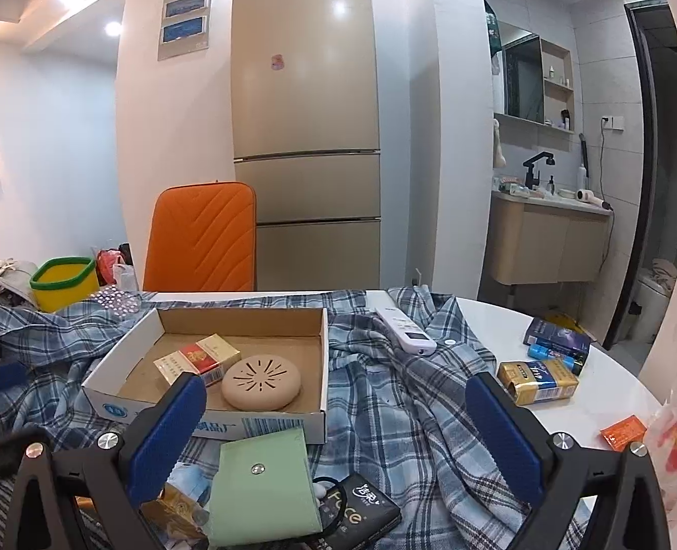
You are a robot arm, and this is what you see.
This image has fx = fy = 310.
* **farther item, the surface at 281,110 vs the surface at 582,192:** The surface at 582,192.
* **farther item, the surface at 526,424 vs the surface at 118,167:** The surface at 118,167.
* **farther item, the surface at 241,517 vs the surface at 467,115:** The surface at 467,115.
